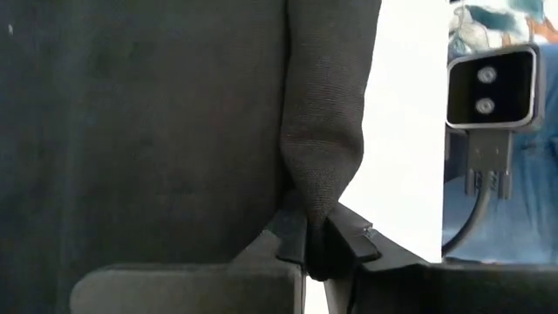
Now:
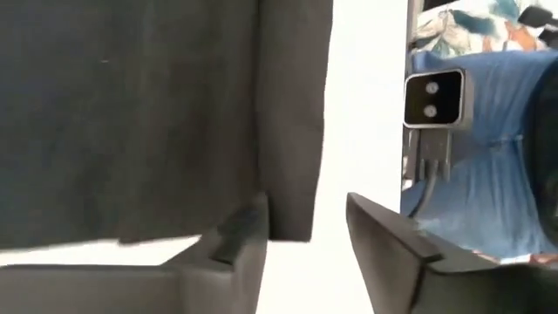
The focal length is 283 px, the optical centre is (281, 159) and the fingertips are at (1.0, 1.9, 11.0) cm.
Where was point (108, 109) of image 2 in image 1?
out of view
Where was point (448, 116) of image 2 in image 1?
[510, 113]
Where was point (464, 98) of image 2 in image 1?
[537, 88]
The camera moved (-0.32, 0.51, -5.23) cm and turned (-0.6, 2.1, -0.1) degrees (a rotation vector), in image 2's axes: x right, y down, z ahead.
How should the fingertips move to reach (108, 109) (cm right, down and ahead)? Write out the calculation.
Same point in image 1: out of view, so can't triangulate
Estimated depth ~ 11.0 cm
Right of the camera = (x - centre x) * depth / focal length = (108 - 281) * 11.0 / 283 = -6.7 cm
Down from the camera = (y - centre y) * depth / focal length = (109 - 159) * 11.0 / 283 = -1.9 cm
Offset = (right, down, depth) - fingertips = (-6.7, -1.9, 11.0) - (1.0, 1.9, 11.0) = (-7.7, -3.8, 0.0) cm
Would closing now pinch that exact spot? no
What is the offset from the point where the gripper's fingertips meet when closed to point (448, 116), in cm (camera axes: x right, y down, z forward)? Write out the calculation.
Same point in image 1: (510, 113)
Lens distortion: small
Without the rotation = (510, 113) rotated by (0.6, -2.1, 0.1) degrees = (494, 112)
Shift in x = 494 - 448 = 46 px
Pixels from centre = 494 - 281 = 213 px
Depth = (focal length * move right - pixels from centre * move ahead) / shift = (283 * (-0.32) - 213 * (-5.23)) / 46 = (-90.56 - (-1113.99)) / 46 = 1023.43 / 46 = 22.2 cm
Right of the camera = (x - centre x) * depth / focal length = (448 - 281) * 22.2 / 283 = 13.1 cm
Down from the camera = (y - centre y) * depth / focal length = (116 - 159) * 22.2 / 283 = -3.4 cm
Offset = (right, down, depth) - fingertips = (13.1, -3.4, 22.2) - (1.0, 1.9, 11.0) = (12.1, -5.3, 11.2) cm
Would closing now pinch that exact spot? no
